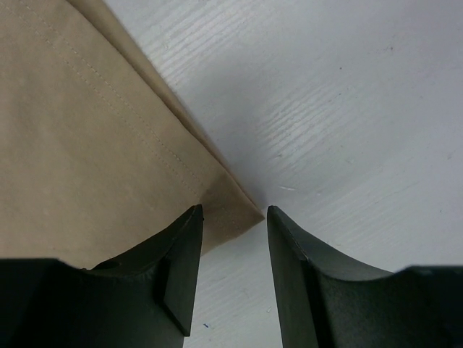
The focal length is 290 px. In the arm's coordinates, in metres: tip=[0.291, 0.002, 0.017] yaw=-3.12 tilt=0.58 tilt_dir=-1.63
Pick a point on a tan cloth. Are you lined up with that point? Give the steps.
Tan cloth: pixel (105, 159)
Going straight down, the gripper lands at: (234, 207)
Offset right in the image: about -0.065 m
Offset up in the image: about 0.027 m
Image right, in the arm's axes = (cos(yaw), sin(yaw)) = (cos(-3.12), sin(-3.12)) = (-1.000, -0.022)
Image up, in the arm's axes = (-sin(yaw), cos(yaw)) = (0.022, -1.000)
Move = offset right * image right + offset up * image up = -0.065 * (-1.000, -0.022) + 0.027 * (0.022, -1.000) = (0.066, -0.026) m
New position = tip + move = (0.291, 0.002) + (0.066, -0.026) = (0.357, -0.024) m
Length of the move = sqrt(0.066^2 + (-0.026)^2) = 0.071 m
Lined up (within 0.02 m)? 0.071 >= 0.02, so no
